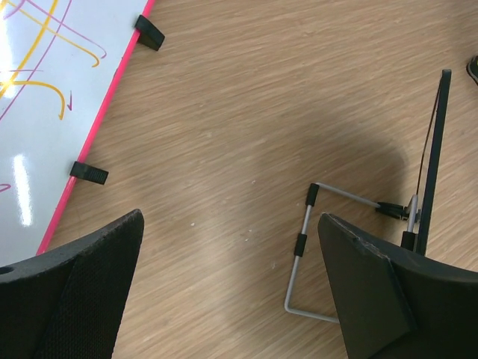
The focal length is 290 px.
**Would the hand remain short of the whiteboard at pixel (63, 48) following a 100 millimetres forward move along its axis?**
Yes.

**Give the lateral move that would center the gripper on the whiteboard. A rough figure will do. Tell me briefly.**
Around 132 millimetres to the left.

